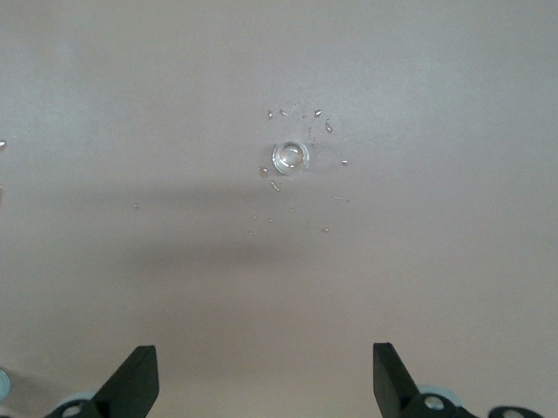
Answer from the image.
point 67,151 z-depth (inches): 23.6
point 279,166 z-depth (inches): 23.0
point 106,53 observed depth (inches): 22.4
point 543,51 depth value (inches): 20.8
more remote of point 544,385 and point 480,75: point 544,385
